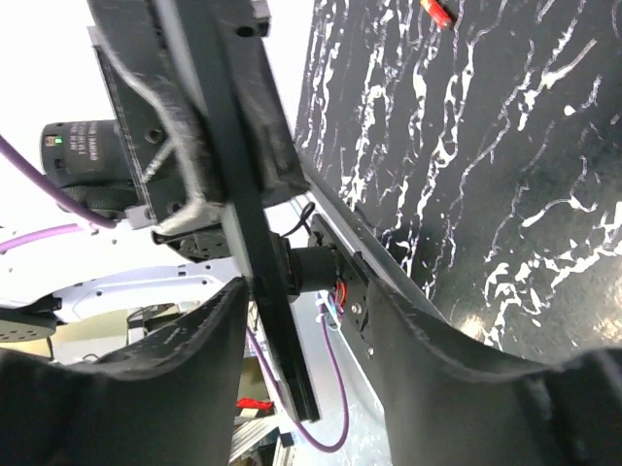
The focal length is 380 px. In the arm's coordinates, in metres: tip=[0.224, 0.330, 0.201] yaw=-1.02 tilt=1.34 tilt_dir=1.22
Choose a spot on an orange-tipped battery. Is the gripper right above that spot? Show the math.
Orange-tipped battery: at (434, 14)
Spot straight below the gripper: (615, 268)
Error right in the image ≈ -0.128 m
Error up in the image ≈ 0.214 m
Image right, in the arm's axes = (cos(yaw), sin(yaw)) = (cos(-1.02), sin(-1.02)) = (0.523, -0.852)
Image up, in the arm's axes = (-sin(yaw), cos(yaw)) = (0.852, 0.523)
Move = error right × image right + error up × image up = -0.128 × (0.523, -0.852) + 0.214 × (0.852, 0.523) = (0.115, 0.221) m
Target = tip + move = (0.224, 0.330) + (0.115, 0.221) = (0.339, 0.551) m
Distance to move = √(0.115² + 0.221²) = 0.249 m
Lined up (within 0.02 m)? 0.249 ≥ 0.02, so no
